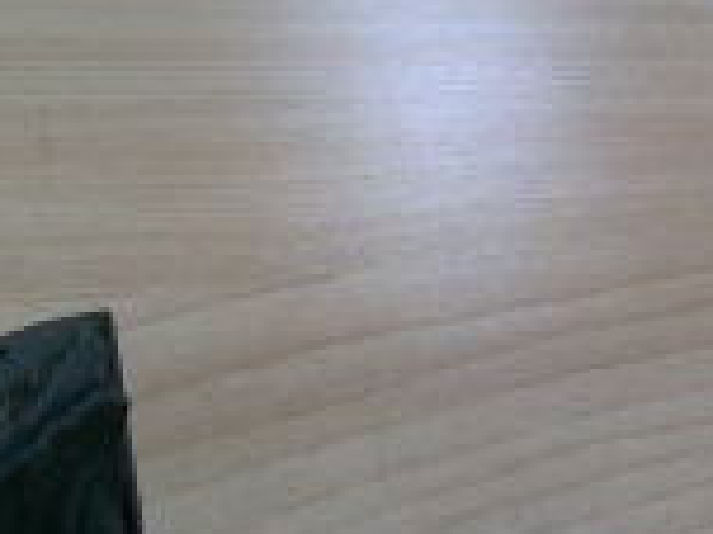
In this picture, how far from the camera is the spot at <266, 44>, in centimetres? 21.2 centimetres
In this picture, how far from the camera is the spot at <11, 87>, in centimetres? 19.8 centimetres
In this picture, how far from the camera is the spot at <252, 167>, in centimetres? 18.4 centimetres
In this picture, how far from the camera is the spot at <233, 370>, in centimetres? 15.1 centimetres
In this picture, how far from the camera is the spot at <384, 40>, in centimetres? 21.6 centimetres
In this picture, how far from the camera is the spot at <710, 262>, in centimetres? 17.2 centimetres
